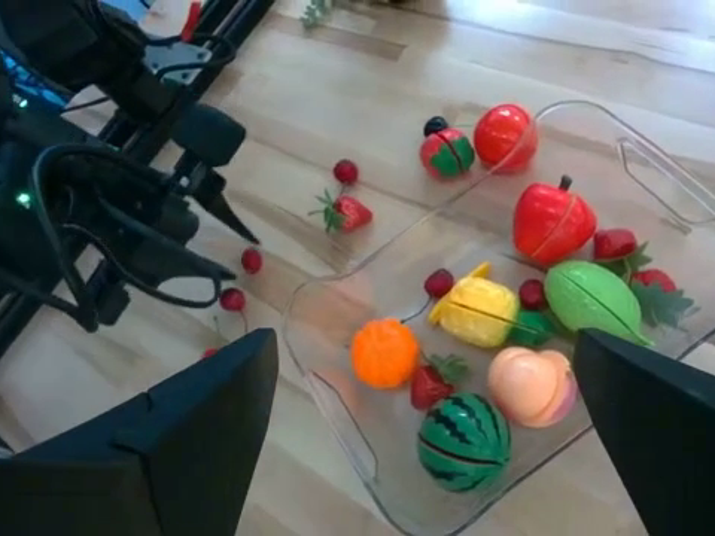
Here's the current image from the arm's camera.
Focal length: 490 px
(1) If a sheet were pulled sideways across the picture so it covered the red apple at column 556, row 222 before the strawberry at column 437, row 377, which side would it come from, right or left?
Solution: Right.
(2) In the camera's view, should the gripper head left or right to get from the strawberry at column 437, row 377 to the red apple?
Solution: Right.
